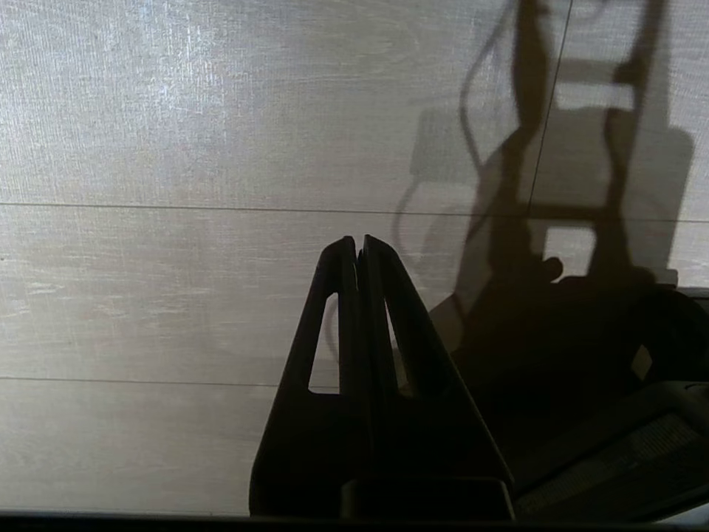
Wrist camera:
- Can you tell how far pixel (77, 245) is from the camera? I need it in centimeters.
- approximately 43.6 cm
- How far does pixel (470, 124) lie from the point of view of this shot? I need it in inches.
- approximately 16.4 in
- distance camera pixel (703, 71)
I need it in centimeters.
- approximately 41.2 cm
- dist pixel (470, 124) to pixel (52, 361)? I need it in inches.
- approximately 18.9 in
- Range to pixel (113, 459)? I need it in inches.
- approximately 21.4 in
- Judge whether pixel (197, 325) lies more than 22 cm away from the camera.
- yes
